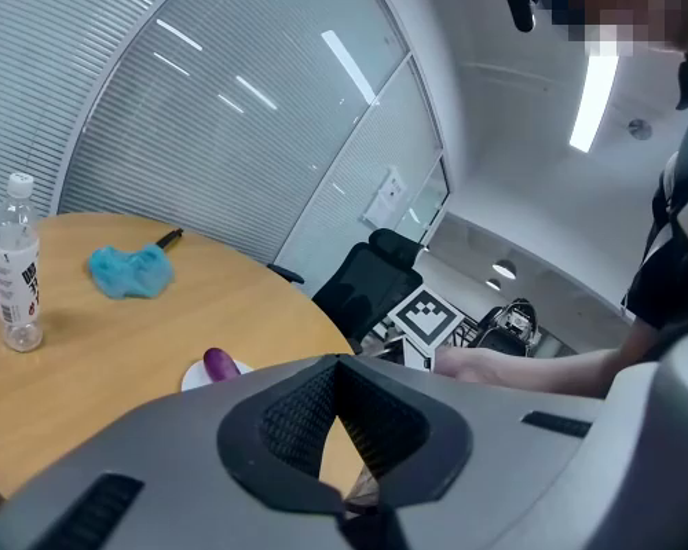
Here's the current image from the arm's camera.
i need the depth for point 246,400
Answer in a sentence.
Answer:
The distance from the camera to point 246,400 comes out to 6.6cm.
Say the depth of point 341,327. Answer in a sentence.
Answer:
Point 341,327 sits 110.9cm from the camera.
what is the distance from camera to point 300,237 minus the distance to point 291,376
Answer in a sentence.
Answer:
The difference in camera distance, point 300,237 minus point 291,376, is 117.5cm.
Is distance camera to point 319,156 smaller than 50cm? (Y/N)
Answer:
N
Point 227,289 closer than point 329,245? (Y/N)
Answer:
Y
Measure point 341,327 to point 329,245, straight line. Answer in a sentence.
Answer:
The distance of point 341,327 from point 329,245 is about 63.4cm.
